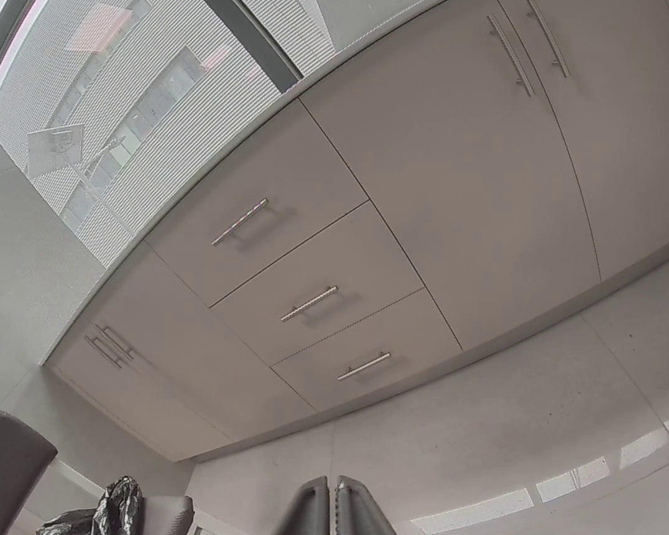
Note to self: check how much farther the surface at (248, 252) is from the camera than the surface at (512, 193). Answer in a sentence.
Along the viewing axis, the surface at (248, 252) lies beyond the surface at (512, 193) by 0.093 m.
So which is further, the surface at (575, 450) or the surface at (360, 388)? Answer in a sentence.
Out of the surface at (575, 450) and the surface at (360, 388), the one further from the camera is the surface at (360, 388).
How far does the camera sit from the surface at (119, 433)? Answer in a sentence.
The surface at (119, 433) is at a depth of 1.008 m.
